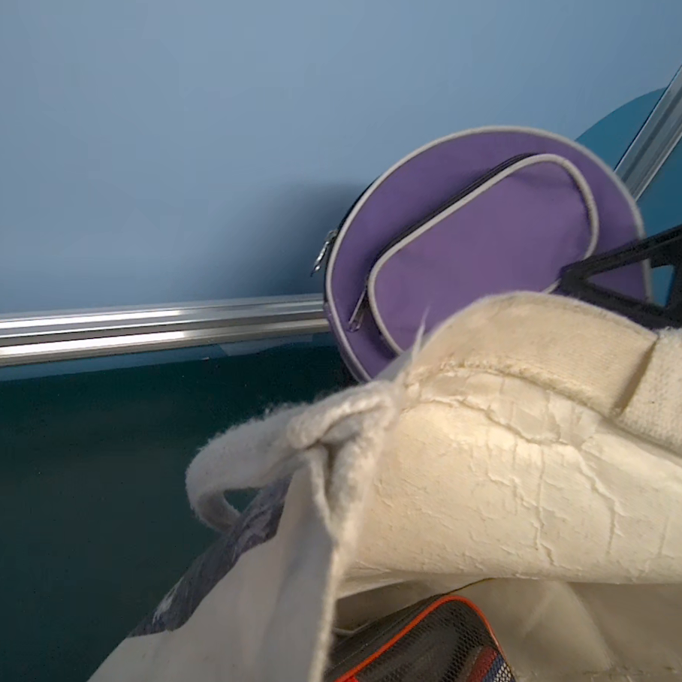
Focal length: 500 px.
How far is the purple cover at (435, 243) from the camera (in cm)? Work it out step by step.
Actual size ~ 19.1 cm
Edge pixels: (326, 299), (598, 160)
Apparent size = sqrt((598 - 326)**2 + (299 - 160)**2) = 305 px
Distance from the camera = focal length * actual size / apparent size = 500 * 19.1 / 305 = 31.3 cm
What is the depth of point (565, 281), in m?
0.329
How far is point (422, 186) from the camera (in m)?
0.320
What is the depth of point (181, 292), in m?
0.520
